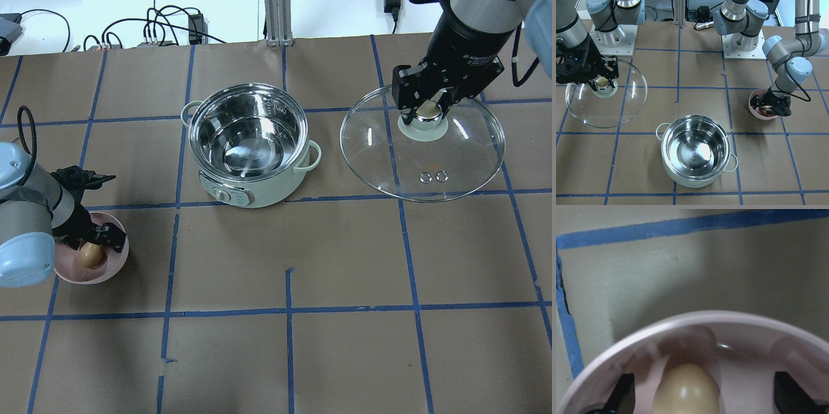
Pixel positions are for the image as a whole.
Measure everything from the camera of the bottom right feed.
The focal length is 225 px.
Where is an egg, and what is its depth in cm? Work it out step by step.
Position in the image: (687, 389)
Edges: (657, 388), (717, 388)
Size in the image = 717 - 657 = 60 px
True size ≈ 3.8 cm
Distance = focal length * true size / size in the image = 225 * 3.8 / 60 = 14.2 cm
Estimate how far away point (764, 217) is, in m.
0.148
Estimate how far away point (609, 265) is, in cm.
15.4
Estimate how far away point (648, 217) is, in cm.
14.8
